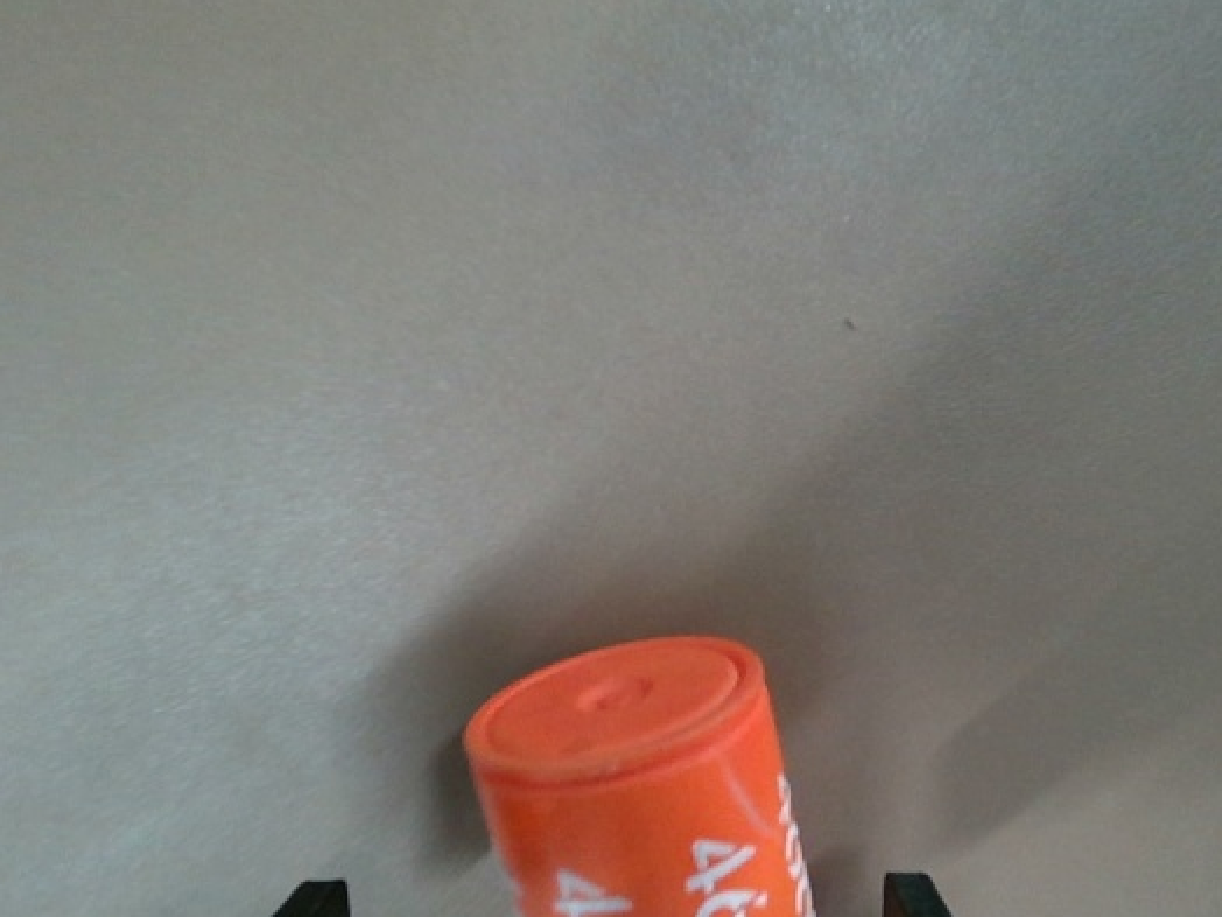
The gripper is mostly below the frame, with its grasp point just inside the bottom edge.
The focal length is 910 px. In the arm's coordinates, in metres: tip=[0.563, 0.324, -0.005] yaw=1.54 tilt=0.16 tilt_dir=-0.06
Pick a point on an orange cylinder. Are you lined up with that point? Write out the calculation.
Orange cylinder: at (633, 789)
Spot straight below the gripper: (622, 898)
Error right in the image ≈ 0.006 m
Error up in the image ≈ 0.042 m
Image right, in the arm's axes = (cos(yaw), sin(yaw)) = (cos(1.54), sin(1.54)) = (0.031, 1.000)
Image up, in the arm's axes = (-sin(yaw), cos(yaw)) = (-1.000, 0.031)
Move = error right × image right + error up × image up = 0.006 × (0.031, 1.000) + 0.042 × (-1.000, 0.031) = (-0.042, 0.007) m
New position = tip + move = (0.563, 0.324) + (-0.042, 0.007) = (0.521, 0.331) m
Distance to move = √((-0.042)² + 0.007²) = 0.043 m
Lined up (within 0.02 m)? 0.043 ≥ 0.02, so no
